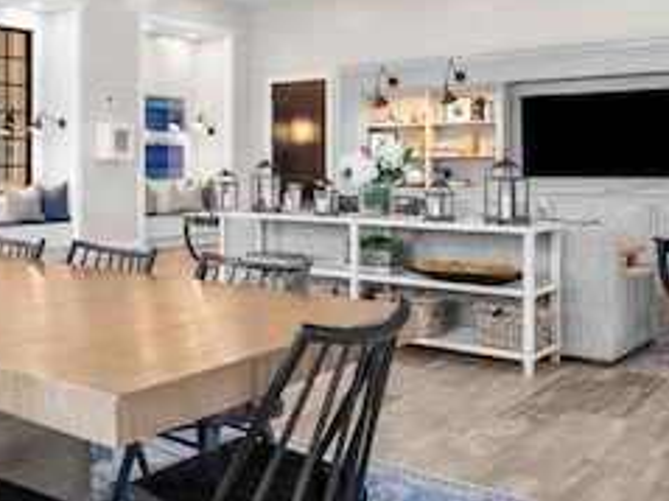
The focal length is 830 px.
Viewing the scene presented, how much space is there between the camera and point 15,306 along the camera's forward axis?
215 cm

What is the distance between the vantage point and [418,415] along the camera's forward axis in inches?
162

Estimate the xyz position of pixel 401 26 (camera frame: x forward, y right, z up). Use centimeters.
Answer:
(1062, 77, 280)

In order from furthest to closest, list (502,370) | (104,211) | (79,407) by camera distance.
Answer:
(104,211) → (502,370) → (79,407)

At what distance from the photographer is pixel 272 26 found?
1132cm

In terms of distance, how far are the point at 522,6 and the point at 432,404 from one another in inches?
270

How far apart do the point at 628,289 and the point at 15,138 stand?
20.1ft

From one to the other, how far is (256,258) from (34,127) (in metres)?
6.23

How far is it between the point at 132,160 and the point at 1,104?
158cm

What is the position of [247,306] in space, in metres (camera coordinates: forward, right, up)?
(2.26, -0.24, -0.15)

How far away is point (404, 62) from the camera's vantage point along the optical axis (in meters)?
10.6

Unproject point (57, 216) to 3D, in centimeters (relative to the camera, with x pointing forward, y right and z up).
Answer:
(840, -291, 34)

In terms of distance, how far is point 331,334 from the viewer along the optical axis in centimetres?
163

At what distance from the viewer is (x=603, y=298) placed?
534cm

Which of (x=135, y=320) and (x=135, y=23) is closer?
(x=135, y=320)

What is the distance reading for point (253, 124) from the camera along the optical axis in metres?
11.5

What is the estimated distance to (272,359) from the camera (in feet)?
5.71

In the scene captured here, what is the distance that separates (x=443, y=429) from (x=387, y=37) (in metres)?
7.60

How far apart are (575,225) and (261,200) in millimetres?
2039

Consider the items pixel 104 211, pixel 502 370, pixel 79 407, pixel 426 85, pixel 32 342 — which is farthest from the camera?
pixel 426 85

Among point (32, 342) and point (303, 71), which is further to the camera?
point (303, 71)

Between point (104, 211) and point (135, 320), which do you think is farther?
point (104, 211)

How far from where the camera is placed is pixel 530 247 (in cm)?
497
